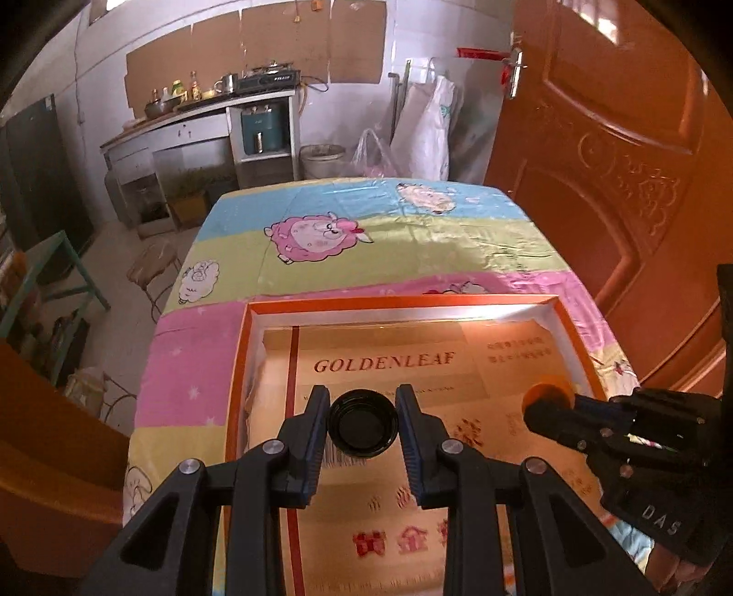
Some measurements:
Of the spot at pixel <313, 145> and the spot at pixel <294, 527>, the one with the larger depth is the spot at pixel <313, 145>.
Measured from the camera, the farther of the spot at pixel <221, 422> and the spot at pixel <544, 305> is the spot at pixel <544, 305>.
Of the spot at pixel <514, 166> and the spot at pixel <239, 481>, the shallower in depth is the spot at pixel <239, 481>.
